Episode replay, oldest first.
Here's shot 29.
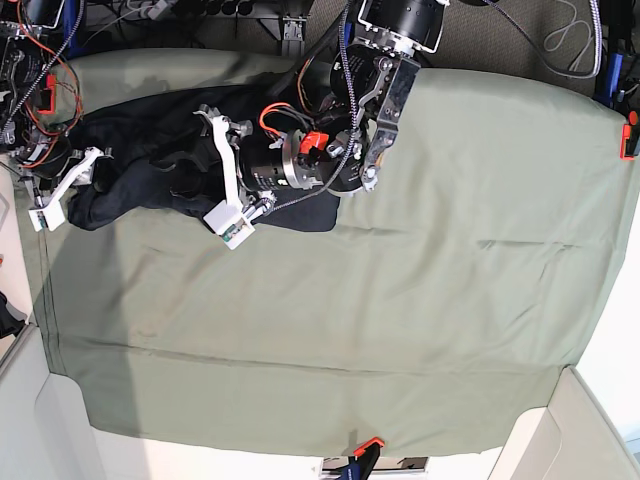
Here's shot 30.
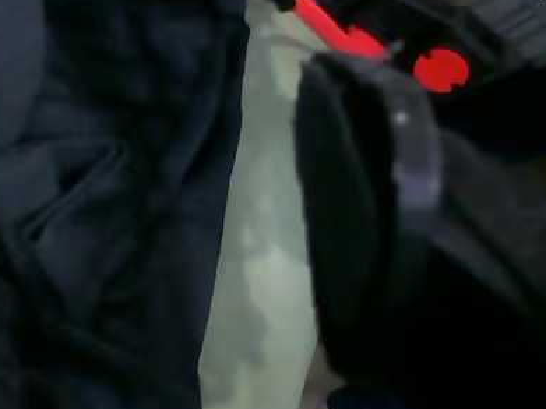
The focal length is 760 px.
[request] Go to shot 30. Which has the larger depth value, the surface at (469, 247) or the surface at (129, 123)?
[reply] The surface at (129, 123).
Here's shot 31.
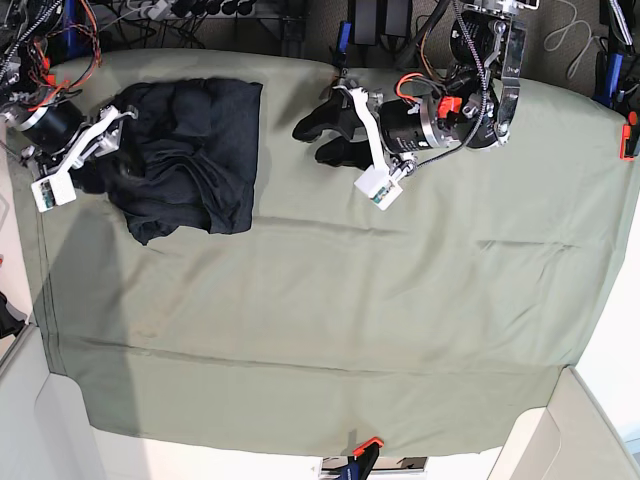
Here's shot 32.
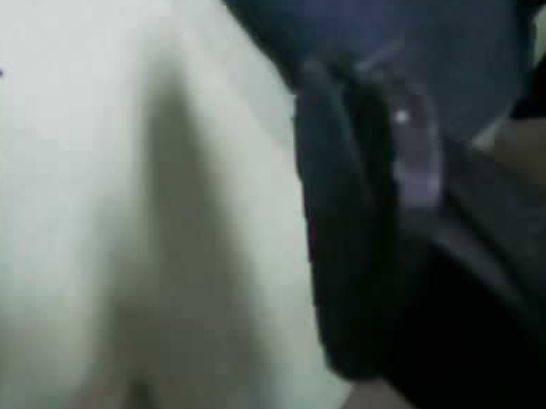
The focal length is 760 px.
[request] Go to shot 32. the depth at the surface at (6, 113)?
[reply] Approx. 14.1 cm.
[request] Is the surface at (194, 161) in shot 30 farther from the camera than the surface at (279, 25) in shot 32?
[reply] Yes.
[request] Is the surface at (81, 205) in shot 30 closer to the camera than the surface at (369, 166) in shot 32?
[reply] No.
